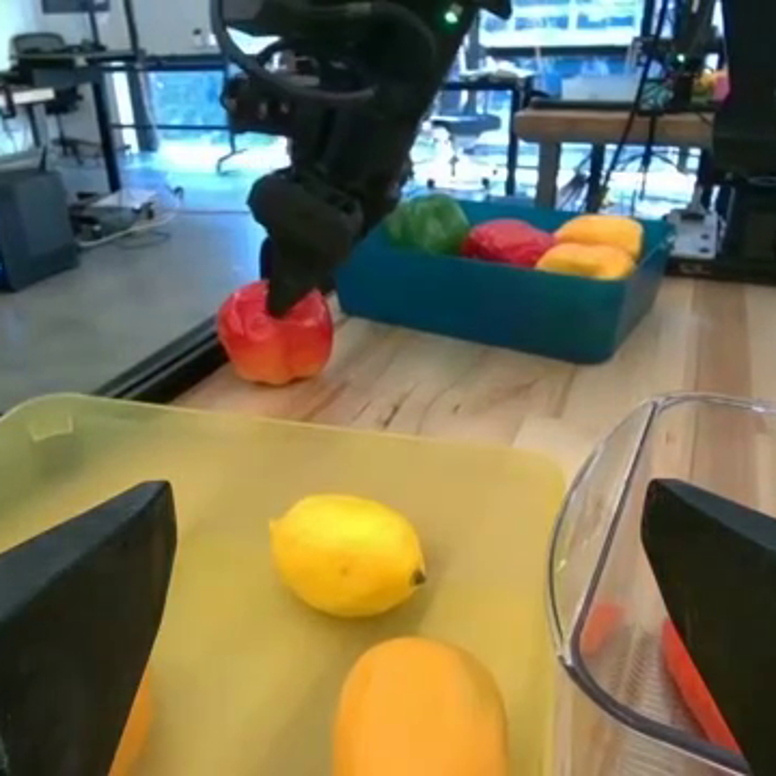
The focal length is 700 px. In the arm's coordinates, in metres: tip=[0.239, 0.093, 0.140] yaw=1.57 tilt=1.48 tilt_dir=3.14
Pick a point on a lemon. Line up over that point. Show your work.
Lemon: at (345, 542)
Where the gripper would land: below the picture
Offset right in the picture ≈ -0.012 m
Offset up in the picture ≈ 0.133 m
Picture right, in the arm's axes = (cos(yaw), sin(yaw)) = (cos(1.57), sin(1.57)) = (0.001, 1.000)
Picture up, in the arm's axes = (-sin(yaw), cos(yaw)) = (-1.000, 0.001)
Move = offset right * picture right + offset up * picture up = -0.012 * (0.001, 1.000) + 0.133 * (-1.000, 0.001) = (-0.133, -0.012) m
Goal = tip + move = (0.239, 0.093) + (-0.133, -0.012) = (0.106, 0.081) m
Distance to move = sqrt((-0.133)^2 + (-0.012)^2) = 0.134 m
Lined up already (within 0.02 m)? 0.134 >= 0.02, so no
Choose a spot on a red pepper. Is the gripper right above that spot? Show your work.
Red pepper: at (279, 348)
Where the gripper would land: below the picture
Offset right in the picture ≈ -0.056 m
Offset up in the picture ≈ 0.342 m
Picture right, in the arm's axes = (cos(yaw), sin(yaw)) = (cos(1.57), sin(1.57)) = (0.001, 1.000)
Picture up, in the arm's axes = (-sin(yaw), cos(yaw)) = (-1.000, 0.001)
Move = offset right * picture right + offset up * picture up = -0.056 * (0.001, 1.000) + 0.342 * (-1.000, 0.001) = (-0.342, -0.056) m
Goal = tip + move = (0.239, 0.093) + (-0.342, -0.056) = (-0.103, 0.037) m
Distance to move = sqrt((-0.342)^2 + (-0.056)^2) = 0.347 m
Lined up (within 0.02 m)? 0.347 >= 0.02, so no
